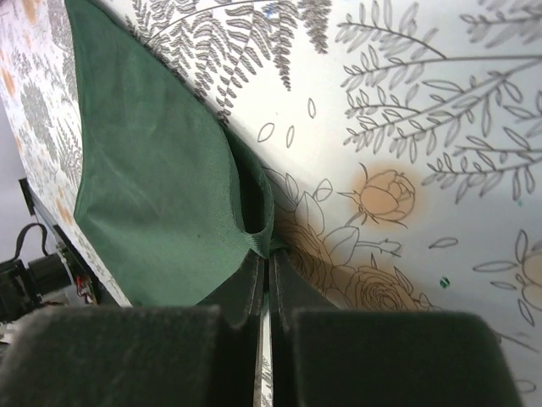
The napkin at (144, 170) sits 228 mm from the camera.
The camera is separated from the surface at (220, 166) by 159 mm.
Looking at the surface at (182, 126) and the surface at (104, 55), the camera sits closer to the surface at (182, 126).
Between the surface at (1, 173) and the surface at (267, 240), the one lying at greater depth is the surface at (1, 173).
